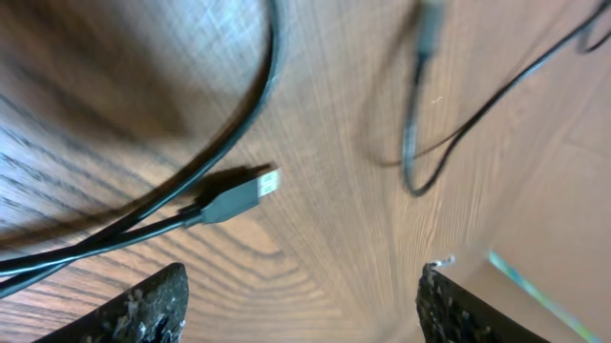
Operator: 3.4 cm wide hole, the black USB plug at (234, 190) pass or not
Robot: Yes
